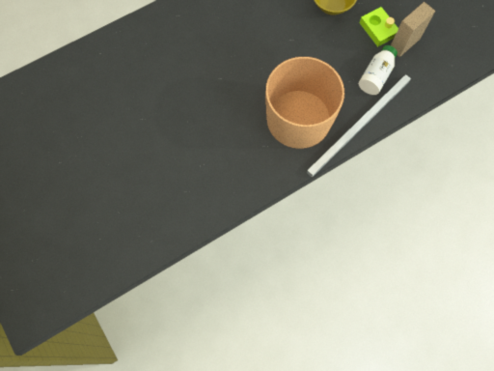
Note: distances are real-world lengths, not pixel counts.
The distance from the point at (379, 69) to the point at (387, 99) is 60 millimeters.
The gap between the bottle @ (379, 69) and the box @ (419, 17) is 13 millimeters.
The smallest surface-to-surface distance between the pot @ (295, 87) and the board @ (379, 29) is 168 millimeters.
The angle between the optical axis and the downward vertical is 18°.
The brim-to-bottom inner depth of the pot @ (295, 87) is 108 millimeters.
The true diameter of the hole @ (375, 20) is 25 millimeters.
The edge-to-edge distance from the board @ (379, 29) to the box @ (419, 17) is 8 millimeters.
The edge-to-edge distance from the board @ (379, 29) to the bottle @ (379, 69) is 16 millimeters.
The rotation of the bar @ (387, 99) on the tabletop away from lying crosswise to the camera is 45°.
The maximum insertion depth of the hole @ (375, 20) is 15 millimeters.
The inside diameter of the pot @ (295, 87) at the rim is 130 millimeters.
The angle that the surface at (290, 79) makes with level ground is 86°.
